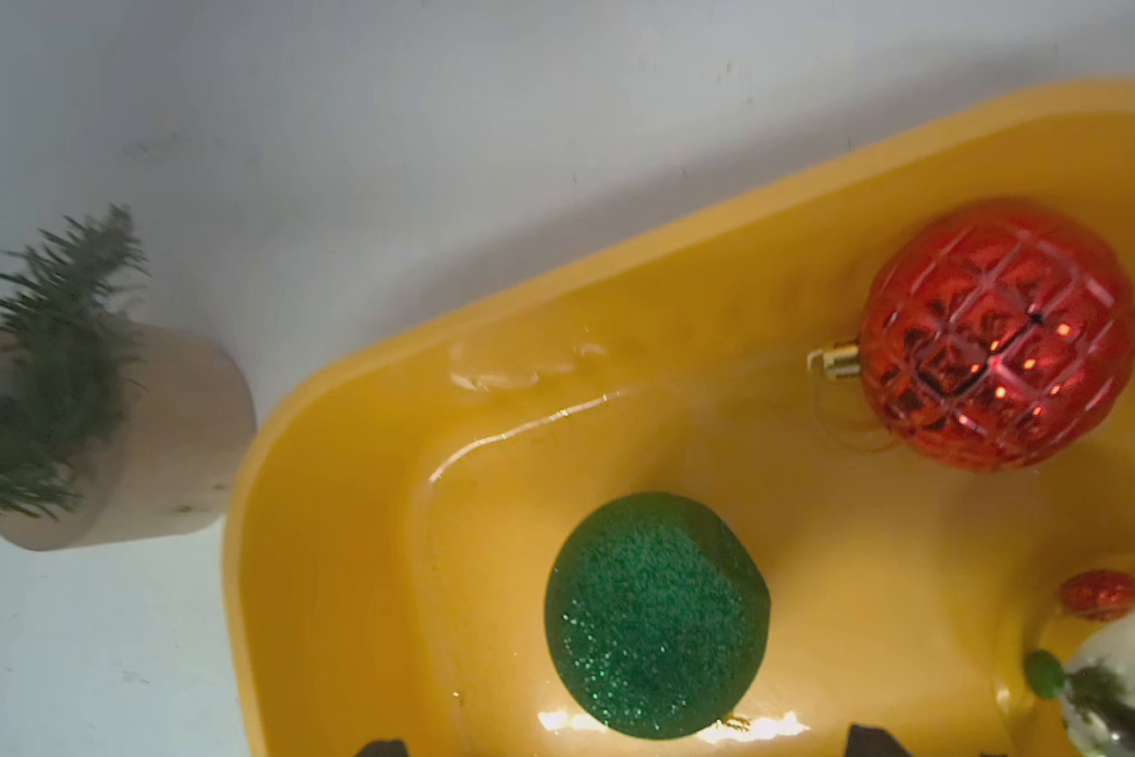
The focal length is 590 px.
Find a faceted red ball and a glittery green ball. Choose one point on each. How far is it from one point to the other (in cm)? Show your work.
Faceted red ball: at (997, 330), depth ≈ 12.5 cm
Glittery green ball: at (656, 618), depth ≈ 14.2 cm
Gap across the image ≈ 9.3 cm
Depth gap = 14.2 − 12.5 = 1.7 cm
Total distance = √(gap across the image² + depth gap²) = √(9.3² + 1.7²) = 9.5 cm
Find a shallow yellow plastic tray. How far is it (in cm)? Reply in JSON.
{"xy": [332, 581], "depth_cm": 17.3}
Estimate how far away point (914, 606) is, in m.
0.167
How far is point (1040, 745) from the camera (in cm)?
15.1
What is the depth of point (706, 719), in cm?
14.2
